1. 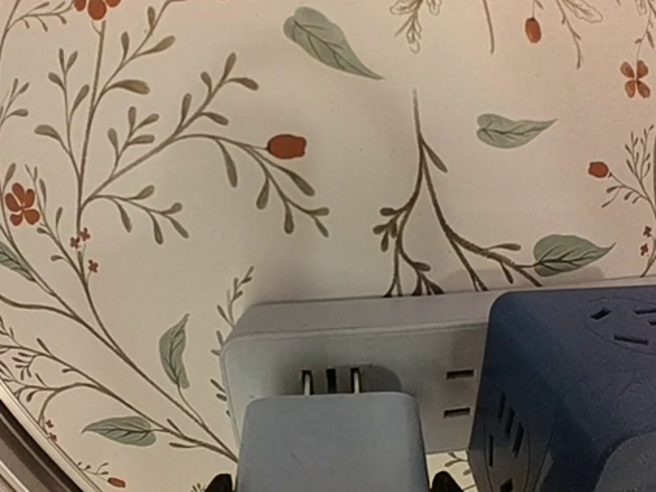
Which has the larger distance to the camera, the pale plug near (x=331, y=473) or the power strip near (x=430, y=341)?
the power strip
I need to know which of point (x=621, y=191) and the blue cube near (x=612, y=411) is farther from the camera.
point (x=621, y=191)
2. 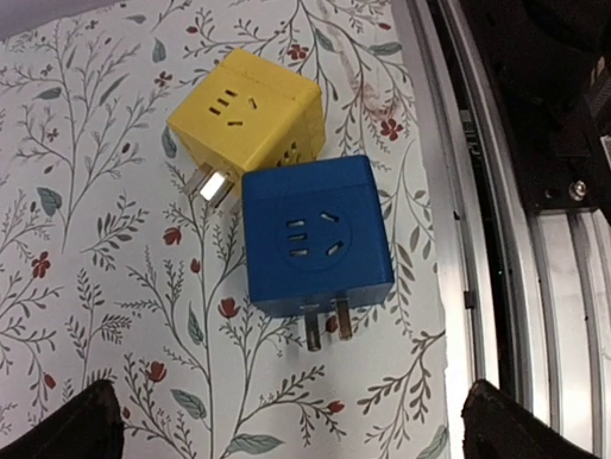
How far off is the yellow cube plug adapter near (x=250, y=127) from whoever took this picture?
185 mm
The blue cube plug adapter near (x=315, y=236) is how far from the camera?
164 mm
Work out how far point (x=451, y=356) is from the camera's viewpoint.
205 mm
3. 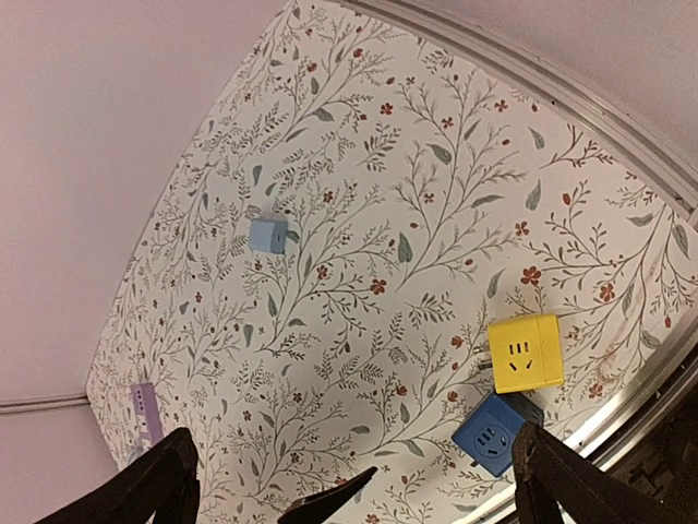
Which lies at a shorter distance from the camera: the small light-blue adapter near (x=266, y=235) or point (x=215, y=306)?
the small light-blue adapter near (x=266, y=235)
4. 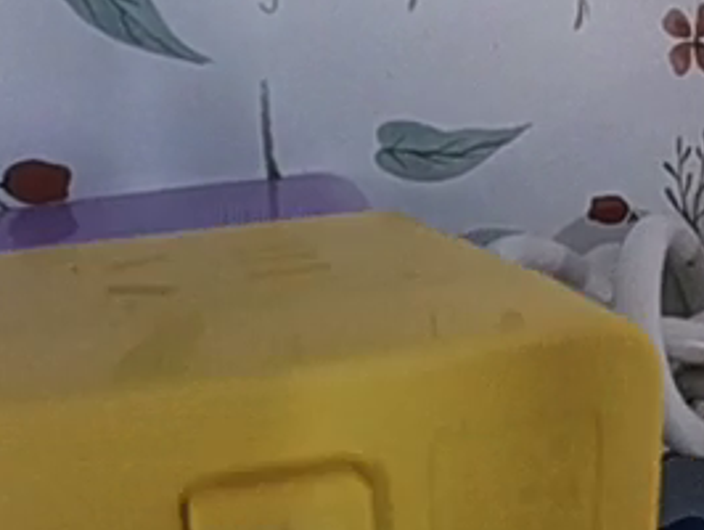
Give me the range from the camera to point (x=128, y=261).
94 mm
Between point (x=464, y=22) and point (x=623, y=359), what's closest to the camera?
point (x=623, y=359)
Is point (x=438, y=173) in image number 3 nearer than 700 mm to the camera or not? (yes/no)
yes
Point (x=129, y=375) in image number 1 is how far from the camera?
145 mm
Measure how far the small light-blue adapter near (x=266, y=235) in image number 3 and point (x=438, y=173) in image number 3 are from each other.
221 mm
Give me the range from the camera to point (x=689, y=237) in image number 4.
164 mm
